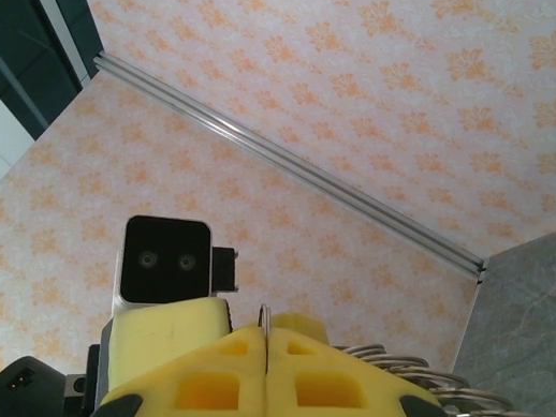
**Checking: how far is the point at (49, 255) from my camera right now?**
~79.5 centimeters

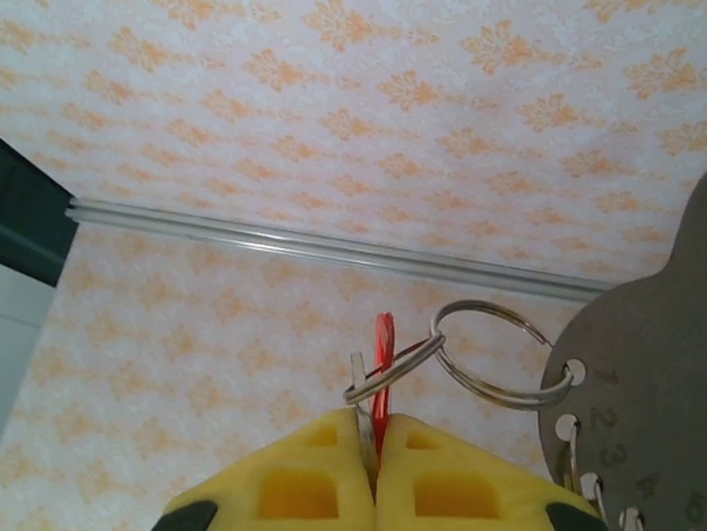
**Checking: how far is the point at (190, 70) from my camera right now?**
~49.4 centimeters

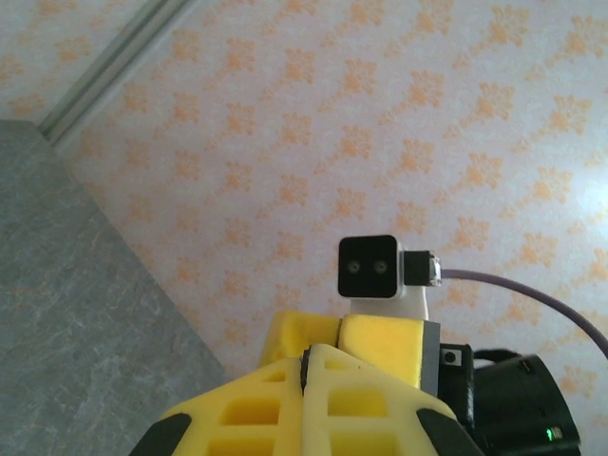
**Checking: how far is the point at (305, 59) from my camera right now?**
~55.3 centimeters

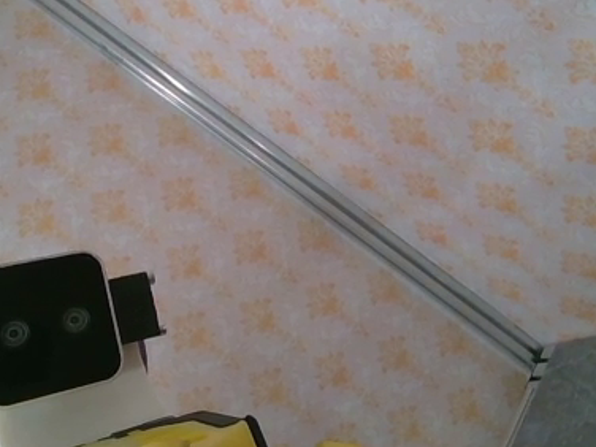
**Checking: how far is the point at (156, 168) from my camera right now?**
~83.5 centimeters

